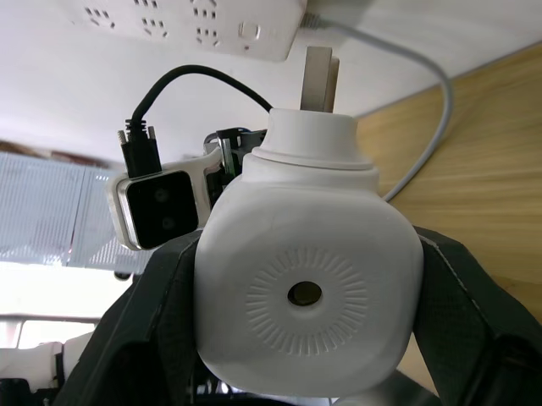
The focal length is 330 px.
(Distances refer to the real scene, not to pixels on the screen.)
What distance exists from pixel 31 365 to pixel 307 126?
15.30 inches

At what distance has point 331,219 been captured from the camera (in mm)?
75

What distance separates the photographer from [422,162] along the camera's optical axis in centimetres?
33.7

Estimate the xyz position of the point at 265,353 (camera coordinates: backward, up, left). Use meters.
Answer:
(-0.083, -0.038, 0.002)

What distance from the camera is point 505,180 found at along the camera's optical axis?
0.26 metres

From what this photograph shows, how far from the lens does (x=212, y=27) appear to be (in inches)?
9.60

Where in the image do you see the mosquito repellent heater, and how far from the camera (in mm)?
(305, 287), 84 mm

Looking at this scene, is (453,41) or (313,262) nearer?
(313,262)

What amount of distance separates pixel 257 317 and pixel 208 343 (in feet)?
0.04

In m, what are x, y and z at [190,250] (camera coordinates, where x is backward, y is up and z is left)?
(-0.082, -0.012, 0.020)

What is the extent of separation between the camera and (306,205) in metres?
0.07

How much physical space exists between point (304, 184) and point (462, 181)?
0.27 meters

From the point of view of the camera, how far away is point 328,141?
80mm

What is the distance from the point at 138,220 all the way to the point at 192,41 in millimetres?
160

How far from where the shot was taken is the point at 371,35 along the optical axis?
0.917ft

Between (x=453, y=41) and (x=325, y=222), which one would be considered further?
(x=453, y=41)

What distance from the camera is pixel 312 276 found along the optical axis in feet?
0.26

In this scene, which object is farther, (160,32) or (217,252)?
(160,32)
